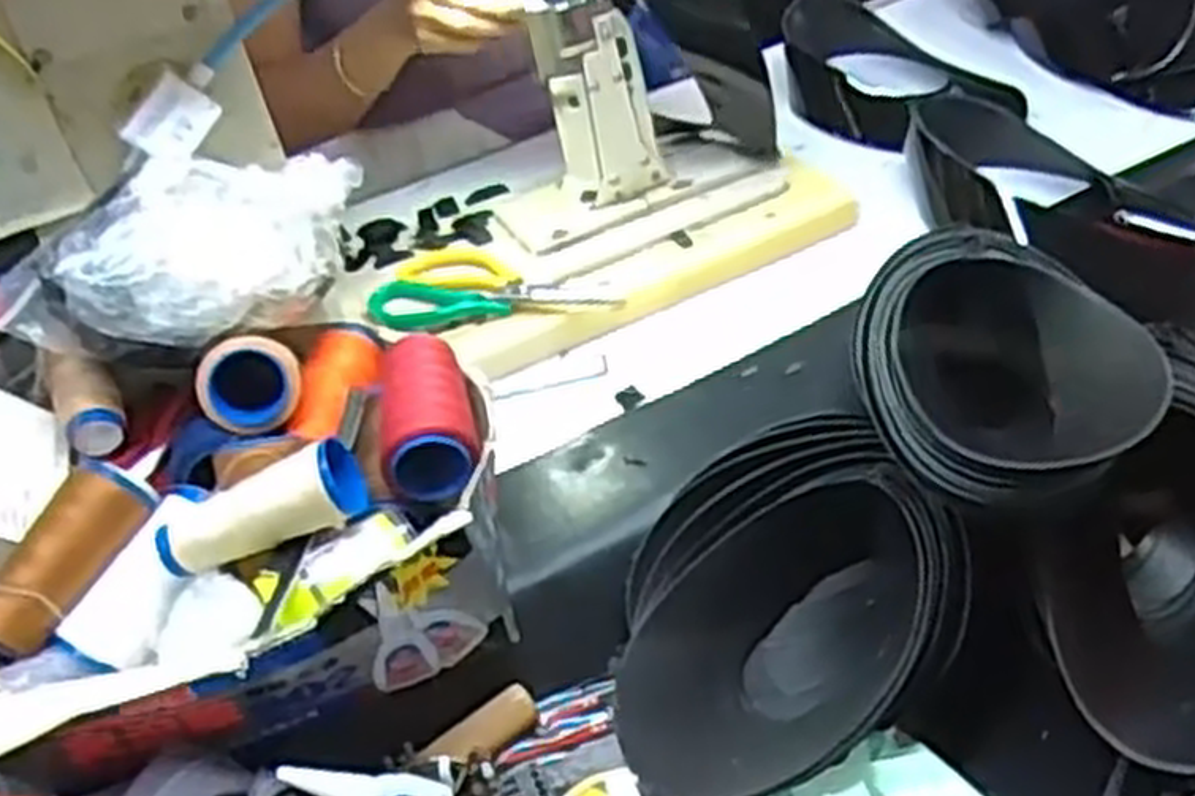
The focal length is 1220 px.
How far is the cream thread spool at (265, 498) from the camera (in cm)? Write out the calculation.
Edges: (164, 563), (359, 464)
Actual size ≈ 11.3 cm
Apparent size = √((359 − 164)² + (563 − 464)²) = 219 px
Depth = focal length × actual size / apparent size = 1220 × 11.3 / 219 = 62.9 cm
